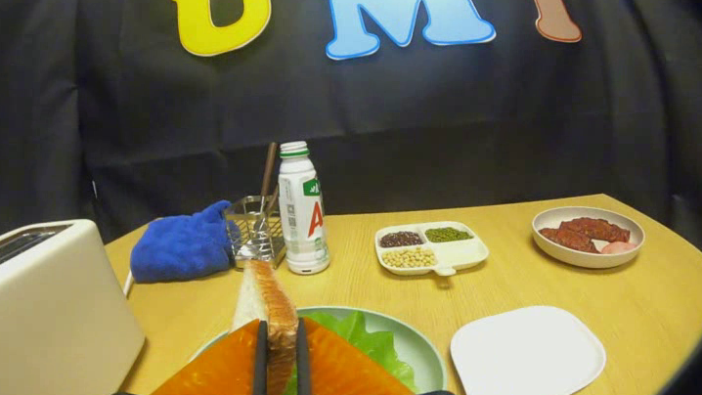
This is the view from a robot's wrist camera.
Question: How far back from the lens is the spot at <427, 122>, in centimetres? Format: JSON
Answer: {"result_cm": 63.1}

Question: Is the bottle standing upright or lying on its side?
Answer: The bottle is standing upright.

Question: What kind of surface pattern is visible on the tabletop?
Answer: A light wood grain

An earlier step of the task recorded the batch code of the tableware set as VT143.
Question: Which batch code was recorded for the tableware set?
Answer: Batch code VT143

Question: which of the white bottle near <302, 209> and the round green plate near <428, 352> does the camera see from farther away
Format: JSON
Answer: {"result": "white bottle"}

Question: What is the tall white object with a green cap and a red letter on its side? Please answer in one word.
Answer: Bottle

